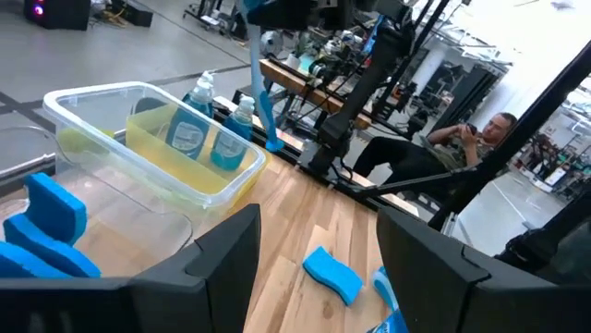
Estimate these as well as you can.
Which of the two gets the smaller horizontal pixel coordinate, the blue-liquid bottle at pixel (x=228, y=151) or the blue sponge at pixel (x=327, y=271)?
=> The blue-liquid bottle.
With x increasing to the right across the image, is the x-coordinate of the blue-liquid bottle at pixel (x=228, y=151) less than that of the blue sponge?
=> Yes.
